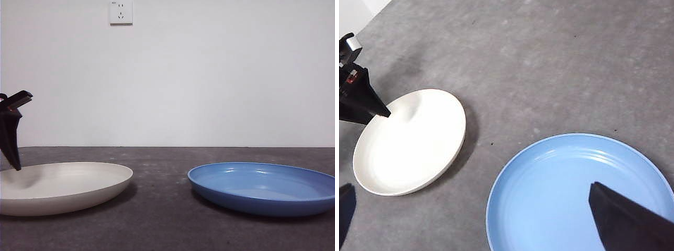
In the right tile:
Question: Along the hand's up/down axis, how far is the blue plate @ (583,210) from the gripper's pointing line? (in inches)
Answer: Down: 6.2 inches

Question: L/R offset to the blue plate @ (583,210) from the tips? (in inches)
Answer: Right: 4.9 inches

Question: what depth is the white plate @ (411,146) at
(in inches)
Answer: About 20.3 inches

